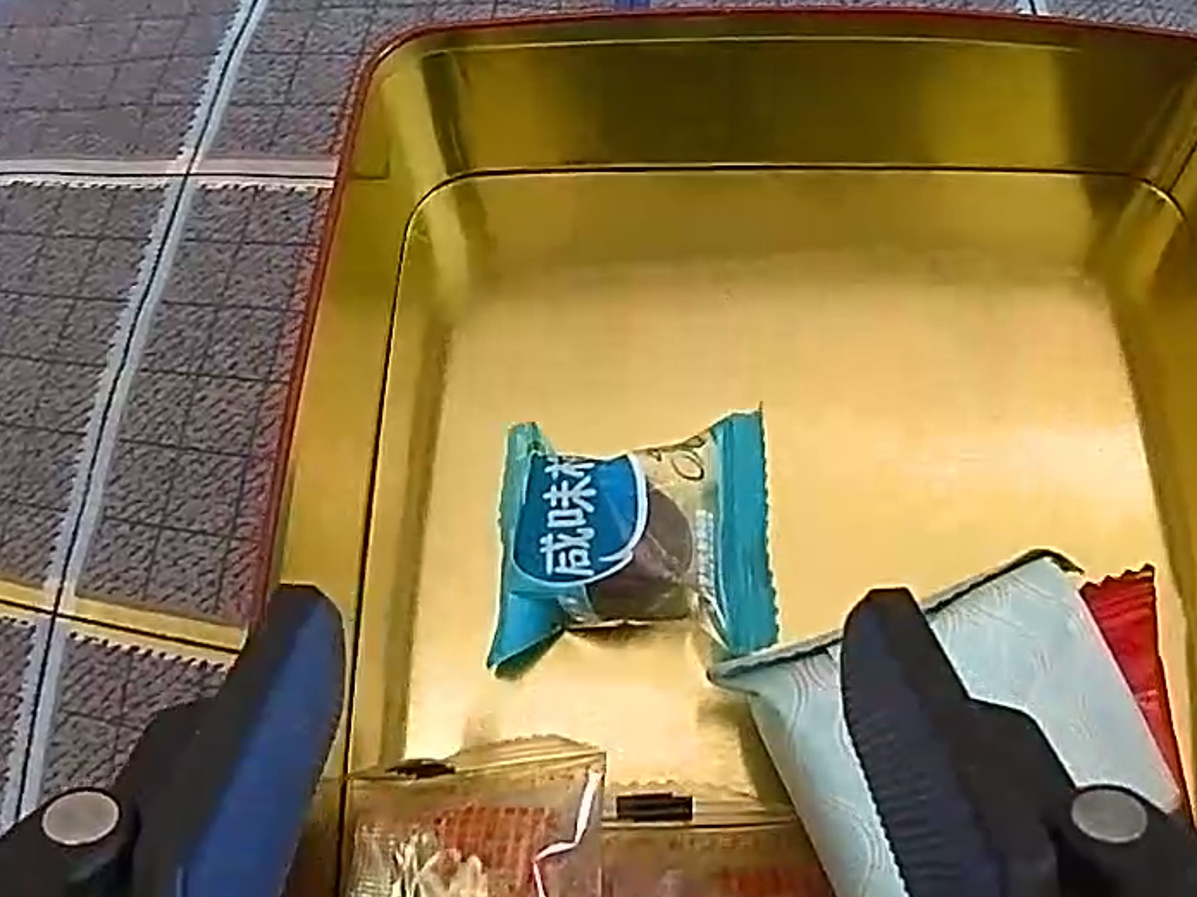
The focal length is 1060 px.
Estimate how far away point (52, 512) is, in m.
0.201
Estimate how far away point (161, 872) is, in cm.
6.8
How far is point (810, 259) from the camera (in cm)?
21.4
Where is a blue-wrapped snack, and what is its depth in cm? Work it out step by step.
Pixel: (660, 532)
Edges: (502, 548), (765, 529)
Size in pixels = √((765 - 502)² + (548 - 529)²) = 264 px
Physical size ≈ 4.2 cm
Depth = focal length · physical size / size in pixels = 1060 · 4.2 / 264 = 16.9 cm
